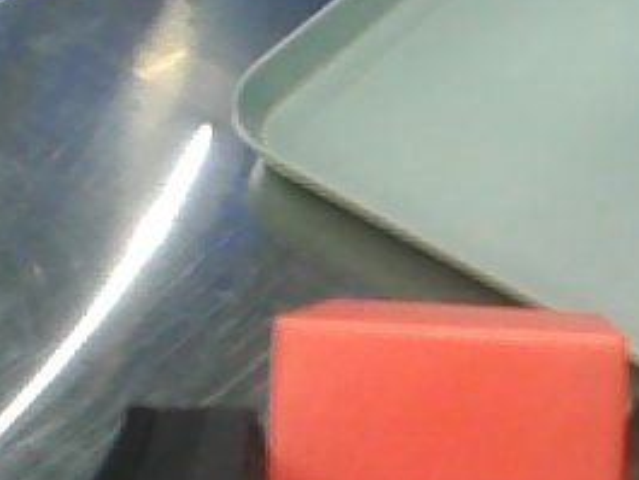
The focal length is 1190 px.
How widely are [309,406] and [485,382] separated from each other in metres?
0.015

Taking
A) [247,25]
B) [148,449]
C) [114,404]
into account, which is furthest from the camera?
[247,25]

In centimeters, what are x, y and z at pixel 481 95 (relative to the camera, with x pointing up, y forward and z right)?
(4.9, 40.6, 5.5)

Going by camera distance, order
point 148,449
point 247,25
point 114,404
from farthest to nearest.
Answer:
1. point 247,25
2. point 114,404
3. point 148,449

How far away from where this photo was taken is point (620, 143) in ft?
1.264

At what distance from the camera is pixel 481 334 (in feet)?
0.338

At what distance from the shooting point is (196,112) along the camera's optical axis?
16.20 inches

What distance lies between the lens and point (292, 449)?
0.350ft

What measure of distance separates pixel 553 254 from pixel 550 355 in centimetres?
26.1

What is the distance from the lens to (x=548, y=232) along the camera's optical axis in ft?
1.195

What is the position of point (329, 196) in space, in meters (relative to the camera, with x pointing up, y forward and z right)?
(0.013, 0.374, 0.003)

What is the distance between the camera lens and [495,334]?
10.3 centimetres

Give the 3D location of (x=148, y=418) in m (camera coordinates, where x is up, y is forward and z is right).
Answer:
(-0.015, 0.108, -0.015)

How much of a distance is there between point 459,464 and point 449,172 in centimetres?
28.5

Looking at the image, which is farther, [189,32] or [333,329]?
[189,32]

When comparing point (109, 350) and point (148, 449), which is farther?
point (109, 350)

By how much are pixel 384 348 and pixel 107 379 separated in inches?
9.85

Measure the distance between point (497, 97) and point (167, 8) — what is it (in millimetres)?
132

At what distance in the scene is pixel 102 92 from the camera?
0.424m

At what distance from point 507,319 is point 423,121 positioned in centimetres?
29.2

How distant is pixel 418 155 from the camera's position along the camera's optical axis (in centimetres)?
39.0

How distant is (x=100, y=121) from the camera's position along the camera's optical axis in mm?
415

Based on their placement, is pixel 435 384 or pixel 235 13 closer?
pixel 435 384
